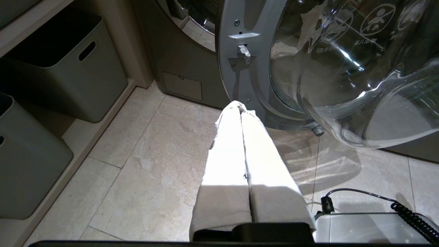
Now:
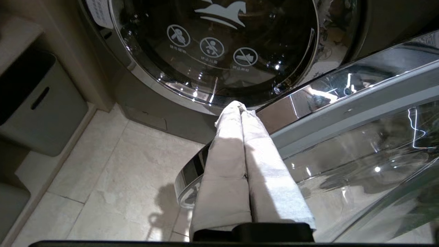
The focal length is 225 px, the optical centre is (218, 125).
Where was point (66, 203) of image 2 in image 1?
[105, 167]
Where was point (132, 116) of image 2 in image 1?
[168, 88]
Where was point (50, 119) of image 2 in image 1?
[95, 78]
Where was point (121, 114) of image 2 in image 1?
[158, 90]
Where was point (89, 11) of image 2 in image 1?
out of view
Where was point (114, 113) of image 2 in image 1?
[152, 89]
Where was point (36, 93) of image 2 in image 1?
[84, 46]
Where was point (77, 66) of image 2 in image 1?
[120, 28]
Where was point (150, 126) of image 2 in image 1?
[186, 99]
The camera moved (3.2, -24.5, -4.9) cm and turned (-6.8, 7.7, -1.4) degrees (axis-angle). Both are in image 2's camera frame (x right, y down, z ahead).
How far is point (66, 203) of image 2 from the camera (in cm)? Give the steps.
Same point in image 1: (105, 167)
Lens distortion: small
With the camera's turn undone = (105, 167) rotated by (6.8, -7.7, 1.4) degrees = (65, 139)
Parallax in y = 139 − 203 = -64 px
Pixels from centre = 139 − 125 = 14 px
Depth = (focal length × move down − pixels from centre × move ahead) / parallax = (225 × (-24.5) − 14 × (-4.9)) / (-64) = (-5512.5 − (-68.6)) / (-64) = -5443.9 / (-64) = 85.1 cm
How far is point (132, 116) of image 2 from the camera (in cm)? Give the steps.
Same point in image 1: (168, 88)
Lens distortion: small
With the camera's turn undone = (168, 88) rotated by (6.8, -7.7, 1.4) degrees = (134, 56)
Parallax in y = 56 − 116 = -60 px
Pixels from centre = 56 − 125 = -69 px
Depth = (focal length × move down − pixels from centre × move ahead) / parallax = (225 × (-24.5) − (-69) × (-4.9)) / (-60) = (-5512.5 − 338.1) / (-60) = -5850.6 / (-60) = 97.5 cm
